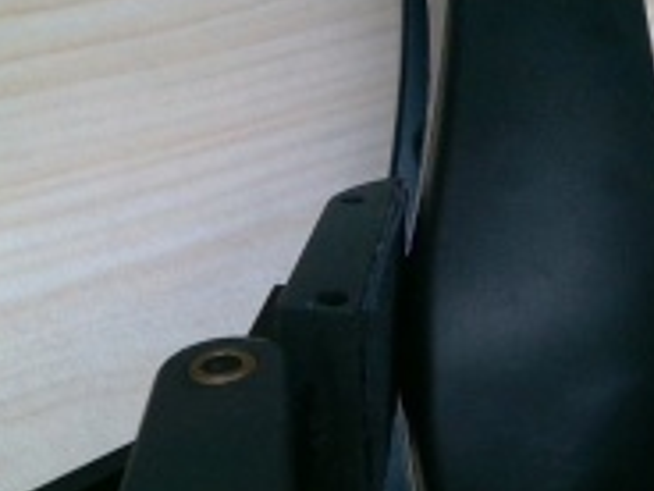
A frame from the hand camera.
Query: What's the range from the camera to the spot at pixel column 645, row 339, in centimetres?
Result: Approx. 8.6 cm.
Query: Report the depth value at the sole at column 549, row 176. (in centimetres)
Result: Approx. 9.4 cm.
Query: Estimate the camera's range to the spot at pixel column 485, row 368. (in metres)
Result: Approx. 0.087 m.
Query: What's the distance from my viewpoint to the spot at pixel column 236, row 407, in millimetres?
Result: Approx. 72 mm.
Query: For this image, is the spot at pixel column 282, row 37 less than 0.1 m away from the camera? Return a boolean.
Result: False
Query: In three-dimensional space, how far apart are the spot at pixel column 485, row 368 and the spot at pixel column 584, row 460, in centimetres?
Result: Approx. 1.5 cm.
